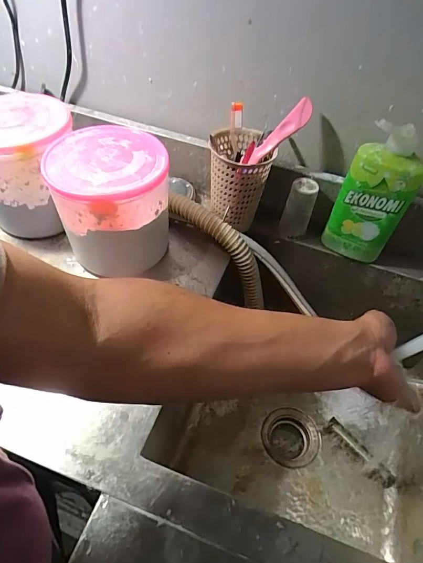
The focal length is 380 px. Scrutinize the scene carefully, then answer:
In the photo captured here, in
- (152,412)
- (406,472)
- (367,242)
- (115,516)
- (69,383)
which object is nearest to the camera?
(69,383)

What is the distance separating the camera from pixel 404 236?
0.616 m

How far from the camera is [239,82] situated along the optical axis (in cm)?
57.6

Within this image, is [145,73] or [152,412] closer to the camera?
[152,412]

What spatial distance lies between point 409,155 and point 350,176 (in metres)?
0.076

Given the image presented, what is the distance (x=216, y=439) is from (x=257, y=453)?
0.081 metres

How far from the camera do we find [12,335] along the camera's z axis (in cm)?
23.7

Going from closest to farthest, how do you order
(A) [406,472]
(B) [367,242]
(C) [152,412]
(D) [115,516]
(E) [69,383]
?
(E) [69,383]
(D) [115,516]
(C) [152,412]
(B) [367,242]
(A) [406,472]

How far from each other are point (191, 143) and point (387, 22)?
1.056 feet

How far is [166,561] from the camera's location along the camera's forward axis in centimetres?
35.8

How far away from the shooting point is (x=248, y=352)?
0.299 m

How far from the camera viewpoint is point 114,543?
36.2 cm

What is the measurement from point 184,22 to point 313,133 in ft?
0.815

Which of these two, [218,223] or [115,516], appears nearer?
[115,516]

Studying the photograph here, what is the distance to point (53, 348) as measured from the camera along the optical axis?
25.3cm

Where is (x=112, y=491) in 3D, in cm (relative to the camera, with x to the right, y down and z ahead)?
(-10.3, 21.7, 39.0)

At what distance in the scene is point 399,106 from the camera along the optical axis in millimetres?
511

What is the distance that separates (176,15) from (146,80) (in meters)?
0.182

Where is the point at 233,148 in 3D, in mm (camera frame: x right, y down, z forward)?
(36, -218, 618)

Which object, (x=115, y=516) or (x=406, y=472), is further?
(x=406, y=472)

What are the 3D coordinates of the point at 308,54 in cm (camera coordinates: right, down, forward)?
(12.5, -29.3, 48.9)

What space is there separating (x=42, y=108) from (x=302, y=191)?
0.414 metres

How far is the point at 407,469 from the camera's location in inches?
25.65
